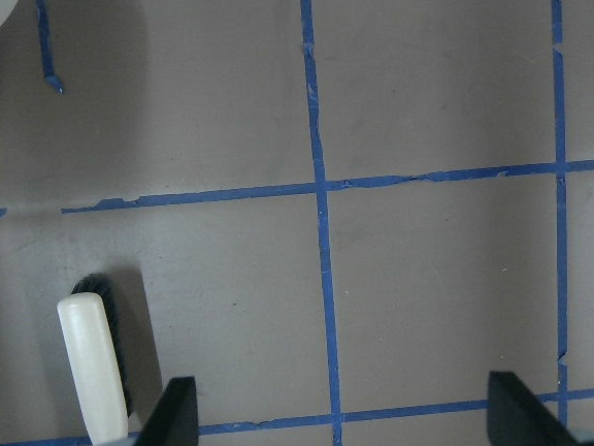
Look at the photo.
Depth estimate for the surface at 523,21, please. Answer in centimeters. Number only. 44.5
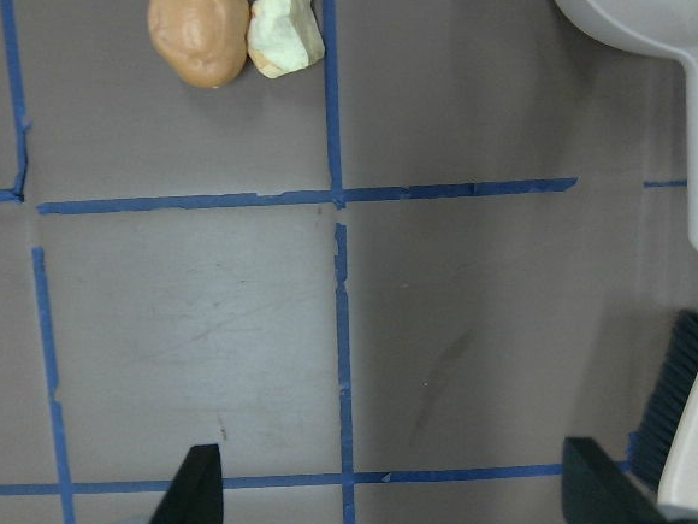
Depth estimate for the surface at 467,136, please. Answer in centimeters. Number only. 42.4
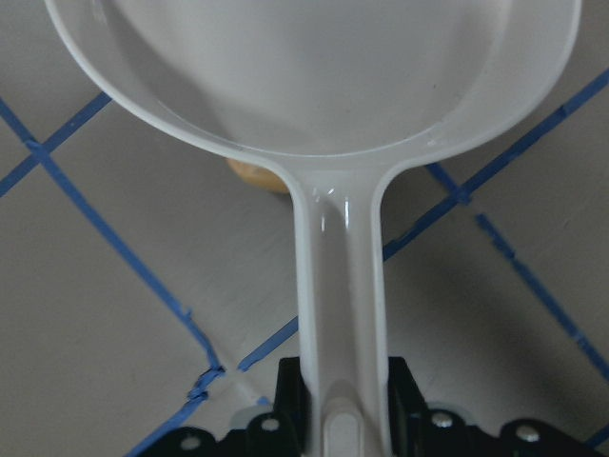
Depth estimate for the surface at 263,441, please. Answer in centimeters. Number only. 10.6
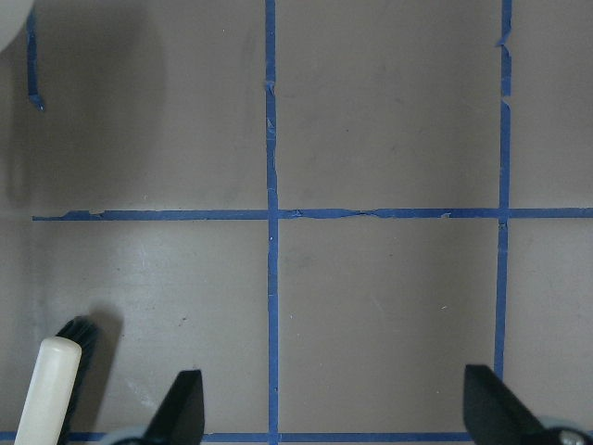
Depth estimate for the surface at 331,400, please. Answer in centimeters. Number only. 45.5
